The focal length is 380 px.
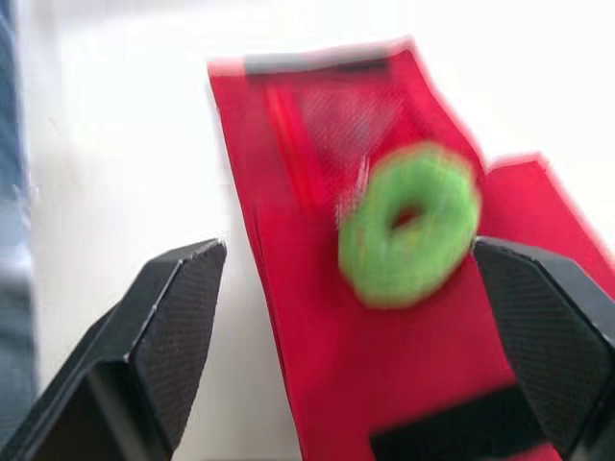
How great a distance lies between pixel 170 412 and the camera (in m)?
0.066

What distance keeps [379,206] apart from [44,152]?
0.226 meters

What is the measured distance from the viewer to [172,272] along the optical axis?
7.1 cm

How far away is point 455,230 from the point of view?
0.141m

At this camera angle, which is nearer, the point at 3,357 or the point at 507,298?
the point at 507,298

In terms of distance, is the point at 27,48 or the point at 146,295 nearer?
the point at 146,295

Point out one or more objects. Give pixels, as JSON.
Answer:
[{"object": "green ring", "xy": [408, 235]}, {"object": "pouch", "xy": [317, 192]}]

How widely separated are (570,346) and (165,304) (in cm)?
7.1

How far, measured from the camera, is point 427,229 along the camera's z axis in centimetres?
14.4

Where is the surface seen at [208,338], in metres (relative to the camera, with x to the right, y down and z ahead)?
(-0.024, 0.025, 0.087)

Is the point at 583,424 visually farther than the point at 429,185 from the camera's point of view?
No

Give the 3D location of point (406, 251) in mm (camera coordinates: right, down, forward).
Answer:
(36, 7, 141)

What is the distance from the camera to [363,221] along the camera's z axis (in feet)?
0.497

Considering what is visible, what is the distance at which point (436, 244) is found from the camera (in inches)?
5.47

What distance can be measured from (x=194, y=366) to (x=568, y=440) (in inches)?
2.84

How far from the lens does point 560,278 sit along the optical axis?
0.224ft

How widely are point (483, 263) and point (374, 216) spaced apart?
61mm

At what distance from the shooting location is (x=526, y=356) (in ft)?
0.257
